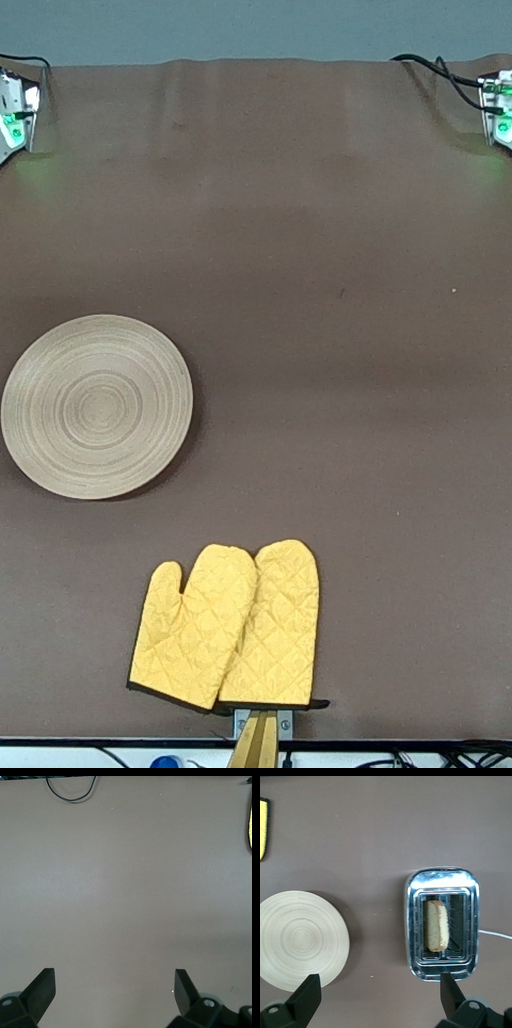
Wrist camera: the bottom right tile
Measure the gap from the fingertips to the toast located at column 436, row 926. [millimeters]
Approximately 255mm.
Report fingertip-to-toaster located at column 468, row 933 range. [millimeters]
Approximately 323mm.
